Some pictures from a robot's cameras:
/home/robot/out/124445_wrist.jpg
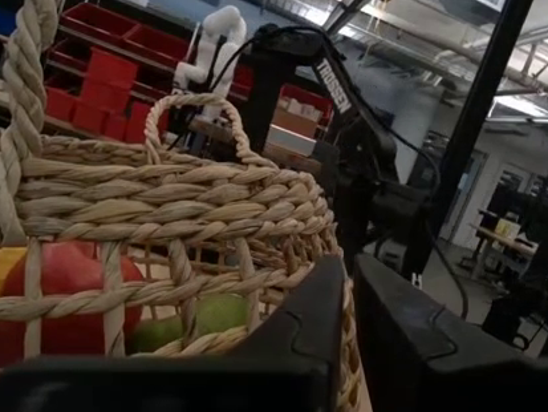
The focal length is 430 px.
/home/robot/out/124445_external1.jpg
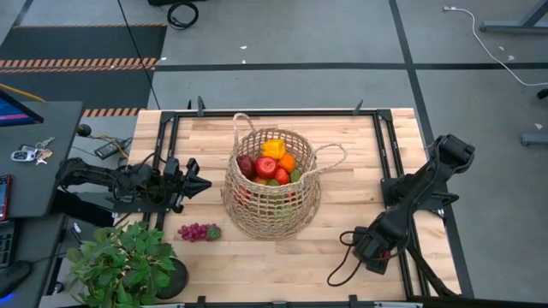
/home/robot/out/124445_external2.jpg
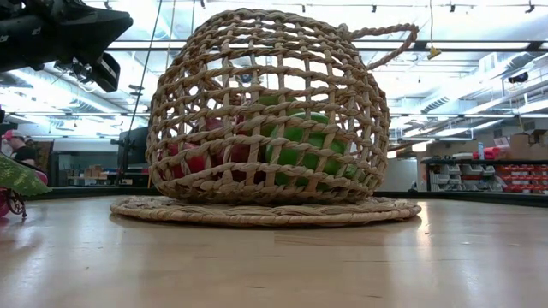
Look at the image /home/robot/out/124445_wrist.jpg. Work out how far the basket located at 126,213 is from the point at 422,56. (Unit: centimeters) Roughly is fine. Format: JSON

{"result_cm": 535}

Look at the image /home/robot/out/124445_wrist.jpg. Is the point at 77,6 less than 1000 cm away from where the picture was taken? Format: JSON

{"result": true}

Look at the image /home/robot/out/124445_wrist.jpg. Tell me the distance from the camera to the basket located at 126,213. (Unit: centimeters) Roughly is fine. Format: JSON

{"result_cm": 17}

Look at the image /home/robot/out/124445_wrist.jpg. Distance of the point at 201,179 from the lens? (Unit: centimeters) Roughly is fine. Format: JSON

{"result_cm": 18}

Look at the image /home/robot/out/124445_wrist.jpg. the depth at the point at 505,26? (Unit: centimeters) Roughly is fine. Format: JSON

{"result_cm": 71}

